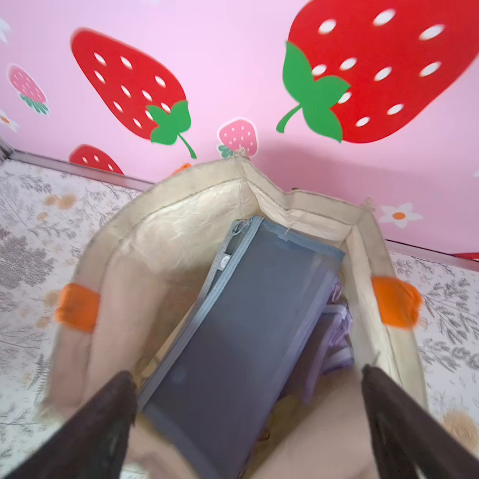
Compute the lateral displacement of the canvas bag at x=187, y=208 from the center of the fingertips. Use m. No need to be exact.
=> 0.07 m to the left, more or less.
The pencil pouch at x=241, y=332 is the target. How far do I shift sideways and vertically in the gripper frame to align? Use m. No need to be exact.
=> Move 0.01 m to the left and 0.13 m down.
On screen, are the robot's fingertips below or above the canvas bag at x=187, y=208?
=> The robot's fingertips appear below the canvas bag at x=187, y=208 in the frame.
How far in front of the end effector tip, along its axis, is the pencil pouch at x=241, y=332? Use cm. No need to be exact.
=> 16 cm.
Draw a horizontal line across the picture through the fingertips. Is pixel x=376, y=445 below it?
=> Yes.
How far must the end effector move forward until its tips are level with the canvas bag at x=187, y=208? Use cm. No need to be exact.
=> Roughly 23 cm.
